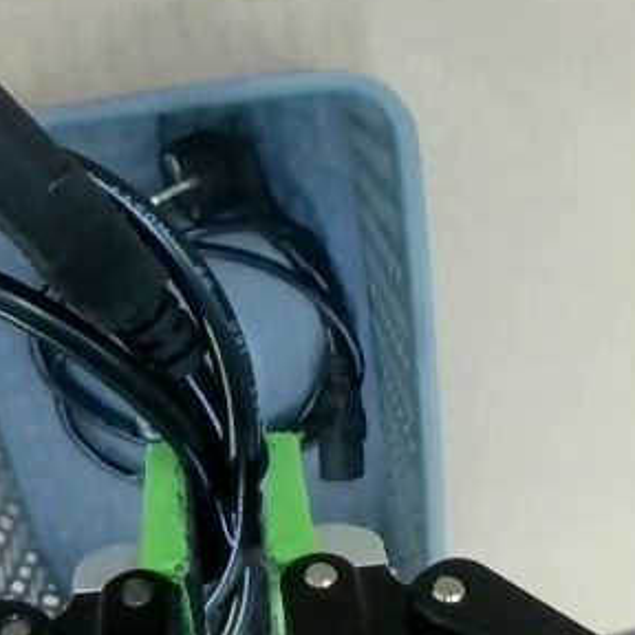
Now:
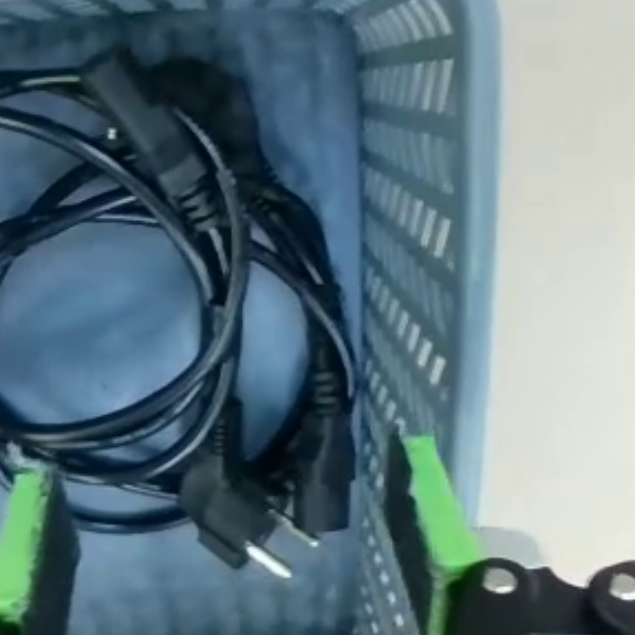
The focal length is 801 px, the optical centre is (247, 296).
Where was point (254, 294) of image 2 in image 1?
[280, 300]
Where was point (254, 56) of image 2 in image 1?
[263, 117]
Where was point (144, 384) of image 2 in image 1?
hidden
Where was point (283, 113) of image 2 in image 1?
[290, 158]
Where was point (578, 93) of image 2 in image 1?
[533, 114]
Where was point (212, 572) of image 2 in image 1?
hidden
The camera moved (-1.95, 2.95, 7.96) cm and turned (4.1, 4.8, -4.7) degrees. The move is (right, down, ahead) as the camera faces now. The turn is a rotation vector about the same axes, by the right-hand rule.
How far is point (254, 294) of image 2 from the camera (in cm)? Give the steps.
Same point in image 1: (280, 300)
Lens distortion: small
Corrected for the turn = (280, 300) rotated by (-4.1, -4.8, 4.7) degrees = (210, 357)
Parallax in y = 357 - 294 = 63 px
Pixels from centre = 357 - 296 = 61 px
Depth = (focal length * move down - pixels from centre * move ahead) / parallax = (801 * 2.95 - 61 * 7.96) / 63 = (2362.95 - 485.56) / 63 = 1877.39 / 63 = 29.8 cm
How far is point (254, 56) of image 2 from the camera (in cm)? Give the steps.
Same point in image 1: (263, 117)
Lens distortion: too large to triangulate
Depth by eye ~ 27.6 cm
